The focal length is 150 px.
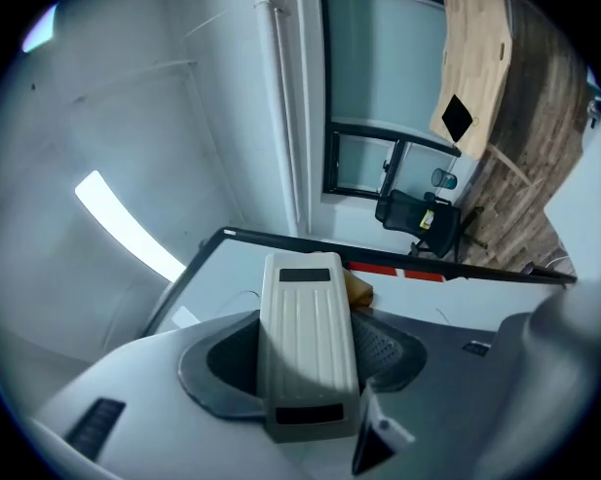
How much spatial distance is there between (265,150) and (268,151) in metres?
0.033

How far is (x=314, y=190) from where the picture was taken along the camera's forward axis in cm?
183.1

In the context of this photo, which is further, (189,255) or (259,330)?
(189,255)

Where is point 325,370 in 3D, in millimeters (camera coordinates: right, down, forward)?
(14, 70, 63)

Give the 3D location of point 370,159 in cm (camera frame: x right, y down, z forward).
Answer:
(86.7, -100.0, 158.8)

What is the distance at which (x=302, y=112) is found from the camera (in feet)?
3.565

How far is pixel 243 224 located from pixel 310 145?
1665mm

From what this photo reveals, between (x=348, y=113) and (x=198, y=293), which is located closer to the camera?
(x=198, y=293)

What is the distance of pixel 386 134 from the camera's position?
1285mm

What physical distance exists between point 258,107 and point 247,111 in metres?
0.120

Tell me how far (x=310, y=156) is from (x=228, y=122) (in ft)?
3.095

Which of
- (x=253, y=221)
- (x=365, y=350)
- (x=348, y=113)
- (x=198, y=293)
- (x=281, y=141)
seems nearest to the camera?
(x=365, y=350)

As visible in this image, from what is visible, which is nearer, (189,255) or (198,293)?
(198,293)

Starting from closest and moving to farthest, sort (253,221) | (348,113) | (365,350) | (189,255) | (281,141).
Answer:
1. (365,350)
2. (281,141)
3. (348,113)
4. (189,255)
5. (253,221)

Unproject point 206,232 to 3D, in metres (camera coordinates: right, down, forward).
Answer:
(-1.299, -0.108, 1.819)

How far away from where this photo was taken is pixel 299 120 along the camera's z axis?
107.8 centimetres

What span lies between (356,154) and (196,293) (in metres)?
1.988

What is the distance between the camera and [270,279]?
88 mm

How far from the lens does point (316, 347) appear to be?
0.070 meters

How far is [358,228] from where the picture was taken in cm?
213.5

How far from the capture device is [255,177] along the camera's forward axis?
1651 millimetres

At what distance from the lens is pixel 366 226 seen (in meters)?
2.062

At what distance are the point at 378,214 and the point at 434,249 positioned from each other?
2.607ft
